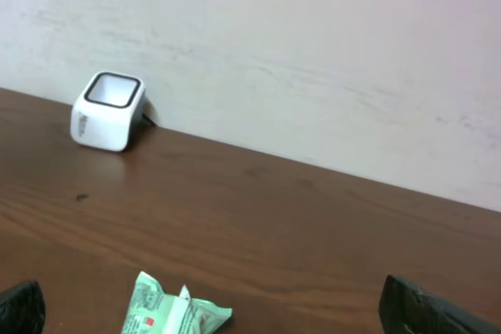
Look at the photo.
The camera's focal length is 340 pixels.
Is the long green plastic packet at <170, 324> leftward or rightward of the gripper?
Left, I think.
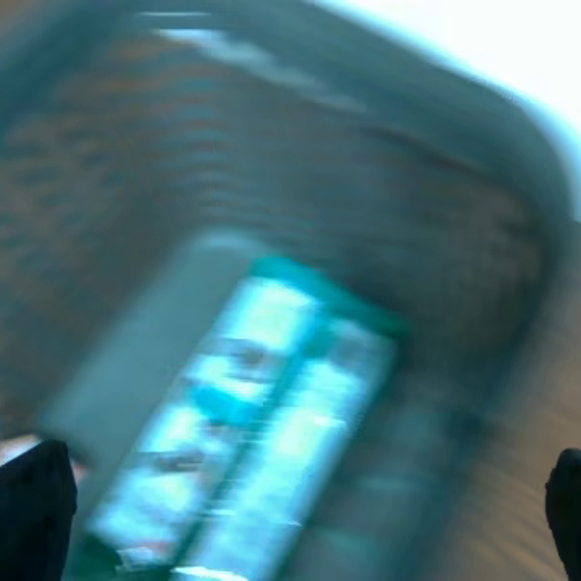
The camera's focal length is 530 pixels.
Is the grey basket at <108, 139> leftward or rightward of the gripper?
Left, I think.
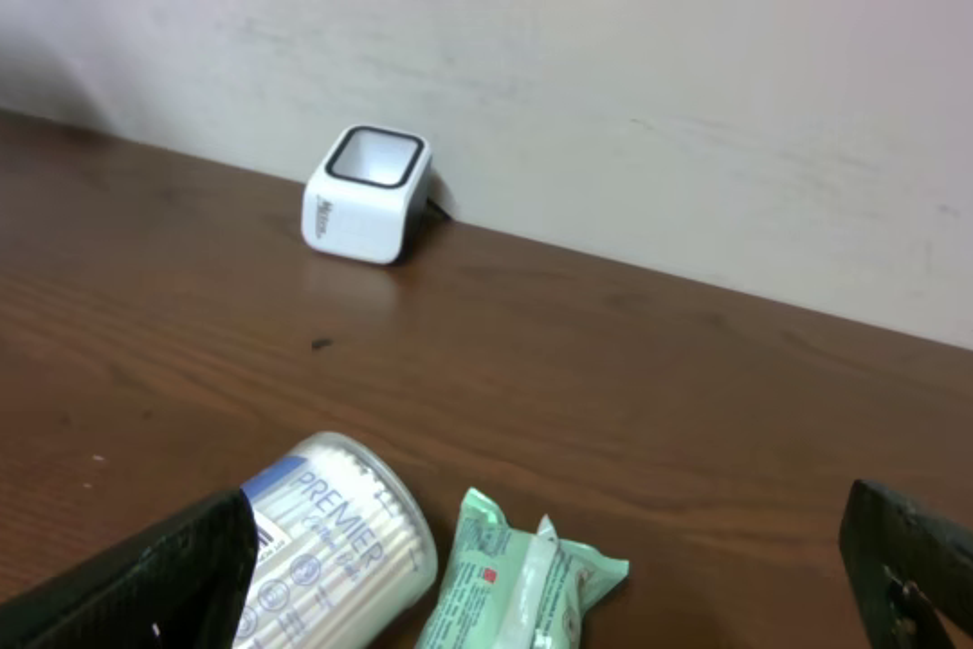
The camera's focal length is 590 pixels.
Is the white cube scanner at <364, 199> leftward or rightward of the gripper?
Left, I think.
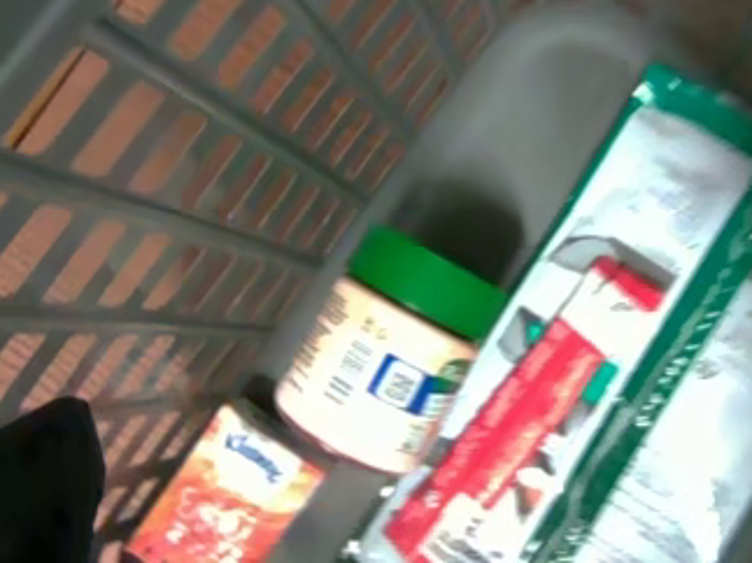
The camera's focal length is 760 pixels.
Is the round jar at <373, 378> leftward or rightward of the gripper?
Left, I think.
